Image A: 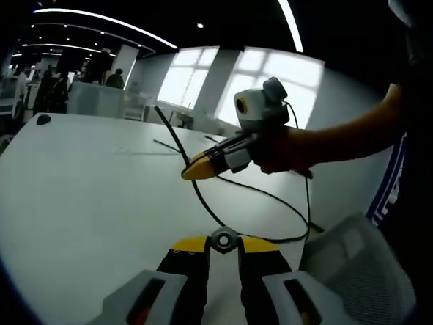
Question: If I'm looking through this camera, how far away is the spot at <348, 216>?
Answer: Approximately 26.3 cm.

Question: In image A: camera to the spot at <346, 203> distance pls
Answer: Somewhere near 167.1 cm.

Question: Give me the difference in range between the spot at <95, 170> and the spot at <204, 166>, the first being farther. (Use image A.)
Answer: 9.3 cm farther.

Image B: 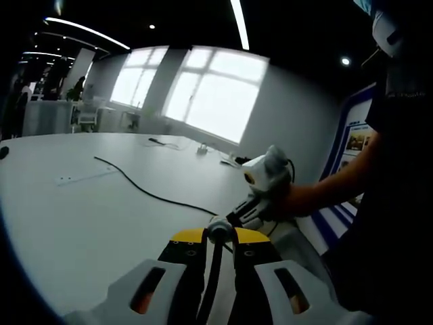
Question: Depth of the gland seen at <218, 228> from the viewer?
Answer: About 10.7 cm.

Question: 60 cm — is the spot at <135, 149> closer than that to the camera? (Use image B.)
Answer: no

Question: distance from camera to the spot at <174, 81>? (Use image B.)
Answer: Its depth is about 263.0 cm.

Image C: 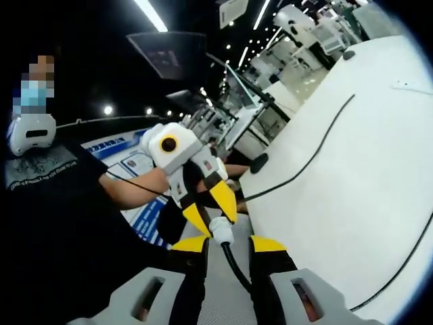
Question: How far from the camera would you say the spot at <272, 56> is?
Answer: 405.0 cm.

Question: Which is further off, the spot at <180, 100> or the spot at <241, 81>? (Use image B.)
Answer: The spot at <180, 100>, it's more distant.

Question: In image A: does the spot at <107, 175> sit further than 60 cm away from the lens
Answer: no

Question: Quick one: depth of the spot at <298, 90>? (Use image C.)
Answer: Estimated at 290.6 cm.

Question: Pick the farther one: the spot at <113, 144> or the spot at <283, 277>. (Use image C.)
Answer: The spot at <113, 144>, it's more distant.

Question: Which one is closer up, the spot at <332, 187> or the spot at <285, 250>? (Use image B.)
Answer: Should be the spot at <332, 187>.

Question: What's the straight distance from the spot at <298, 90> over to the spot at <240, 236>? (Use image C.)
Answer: Close to 385.8 cm.

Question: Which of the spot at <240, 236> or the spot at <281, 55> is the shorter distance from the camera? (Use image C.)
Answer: I'd say the spot at <240, 236>.

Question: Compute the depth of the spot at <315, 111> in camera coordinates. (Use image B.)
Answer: That's 192.9 cm.

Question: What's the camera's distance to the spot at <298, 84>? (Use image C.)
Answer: It's roughly 320.6 cm from the lens.

